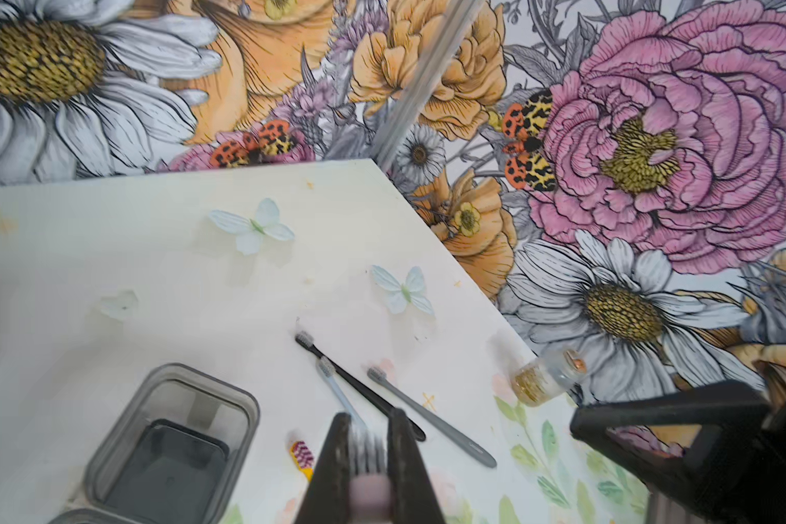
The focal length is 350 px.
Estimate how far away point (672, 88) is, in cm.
46.3
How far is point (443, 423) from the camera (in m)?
0.421
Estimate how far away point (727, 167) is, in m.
0.443
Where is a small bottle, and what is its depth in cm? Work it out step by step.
Location: (547, 377)
Edges: (515, 393), (580, 359)
Size in pixels = √((580 - 515)² + (393 - 359)²) = 73 px
Actual size ≈ 10.3 cm
Depth = focal length · actual size / size in pixels = 350 · 10.3 / 73 = 49.4 cm
